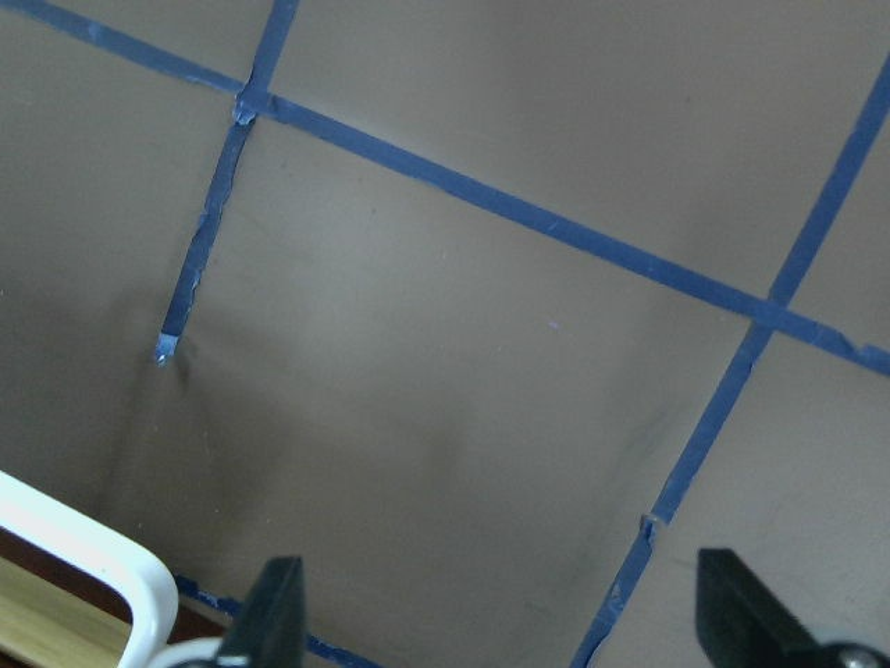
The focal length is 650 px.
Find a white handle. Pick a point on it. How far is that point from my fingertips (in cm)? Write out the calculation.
Where the fingertips would meet: at (495, 567), depth ≈ 16.0 cm
White handle: at (50, 525), depth ≈ 17.8 cm
Ahead = object depth − fingertip depth = 17.8 − 16.0 = 1.8 cm
Right of the fingertips ≈ -12.1 cm
Down from the fingertips ≈ -0.5 cm
Straight-line distance = √(ahead² + right² + down²) = √(1.8² + (-12.1)² + (-0.5)²) = 12.2 cm
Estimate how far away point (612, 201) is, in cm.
27.3
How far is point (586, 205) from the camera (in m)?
0.274
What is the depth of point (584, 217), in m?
0.275
